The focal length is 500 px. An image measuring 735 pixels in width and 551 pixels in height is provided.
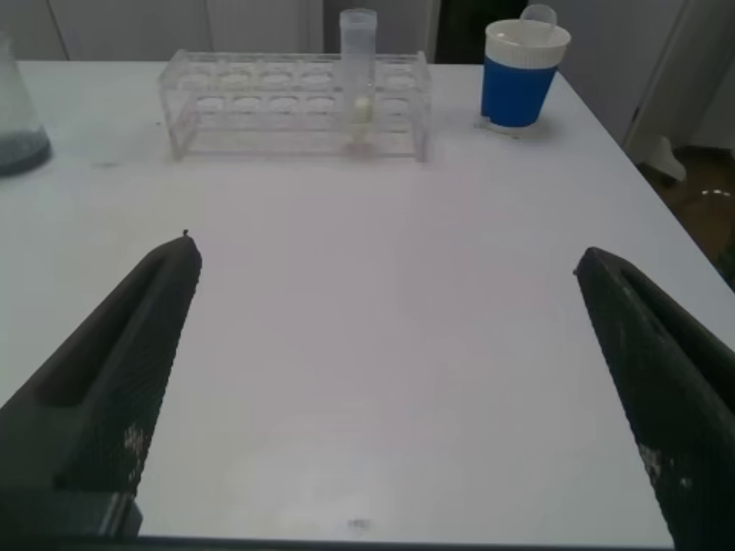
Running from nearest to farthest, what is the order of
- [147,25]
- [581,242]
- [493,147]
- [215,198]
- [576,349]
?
1. [576,349]
2. [581,242]
3. [215,198]
4. [493,147]
5. [147,25]

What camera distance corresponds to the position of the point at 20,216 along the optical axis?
393mm

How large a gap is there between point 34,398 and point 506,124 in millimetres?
510

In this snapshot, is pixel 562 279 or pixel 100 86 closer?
pixel 562 279

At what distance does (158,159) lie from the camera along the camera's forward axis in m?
0.46

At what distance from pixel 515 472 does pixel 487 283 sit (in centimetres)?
13.7

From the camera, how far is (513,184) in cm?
44.6

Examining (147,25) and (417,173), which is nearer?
(417,173)

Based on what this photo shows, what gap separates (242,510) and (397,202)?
0.879ft

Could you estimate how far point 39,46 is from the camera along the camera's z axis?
50.08 inches

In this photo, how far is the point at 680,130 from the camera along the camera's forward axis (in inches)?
69.68

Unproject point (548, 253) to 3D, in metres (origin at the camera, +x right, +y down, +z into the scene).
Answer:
(0.136, -0.017, 0.379)

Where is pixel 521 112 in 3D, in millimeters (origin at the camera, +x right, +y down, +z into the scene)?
(153, -162, 501)

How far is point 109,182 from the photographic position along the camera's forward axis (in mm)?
432

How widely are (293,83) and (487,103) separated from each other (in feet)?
0.65

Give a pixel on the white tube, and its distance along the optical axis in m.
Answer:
(359,61), 0.434 m

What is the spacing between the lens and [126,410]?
85 mm

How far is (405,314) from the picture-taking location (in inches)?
12.98
